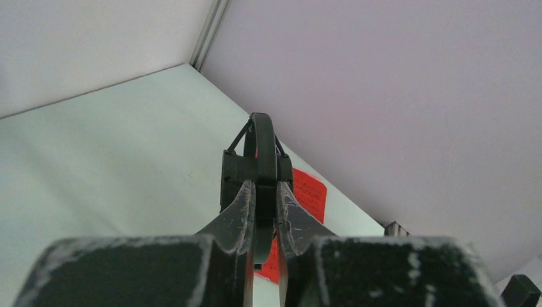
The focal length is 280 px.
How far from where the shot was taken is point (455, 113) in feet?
1.904

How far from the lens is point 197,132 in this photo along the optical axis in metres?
0.605

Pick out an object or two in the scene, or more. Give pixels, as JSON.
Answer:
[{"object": "ring", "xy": [261, 144]}]

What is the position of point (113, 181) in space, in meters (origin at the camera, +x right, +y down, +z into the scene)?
(-0.257, 0.044, 0.441)

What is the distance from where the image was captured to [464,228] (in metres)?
0.693

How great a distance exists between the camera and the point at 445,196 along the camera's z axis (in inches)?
26.58

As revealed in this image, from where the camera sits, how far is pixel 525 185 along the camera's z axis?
0.590 metres

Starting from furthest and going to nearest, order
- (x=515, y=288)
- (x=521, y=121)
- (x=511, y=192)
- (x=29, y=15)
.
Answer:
(x=511, y=192) → (x=521, y=121) → (x=29, y=15) → (x=515, y=288)

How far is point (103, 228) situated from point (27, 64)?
0.854 feet

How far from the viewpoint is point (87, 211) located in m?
0.395

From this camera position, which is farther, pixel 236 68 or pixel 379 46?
pixel 236 68

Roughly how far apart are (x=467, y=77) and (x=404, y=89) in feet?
0.376

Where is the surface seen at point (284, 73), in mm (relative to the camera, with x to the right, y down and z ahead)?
(29, -206, 696)

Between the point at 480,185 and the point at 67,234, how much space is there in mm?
801

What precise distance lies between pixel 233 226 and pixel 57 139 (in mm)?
486

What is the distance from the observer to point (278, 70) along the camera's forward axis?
0.701 m

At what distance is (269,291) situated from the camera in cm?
9.0

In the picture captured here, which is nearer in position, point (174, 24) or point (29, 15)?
point (29, 15)
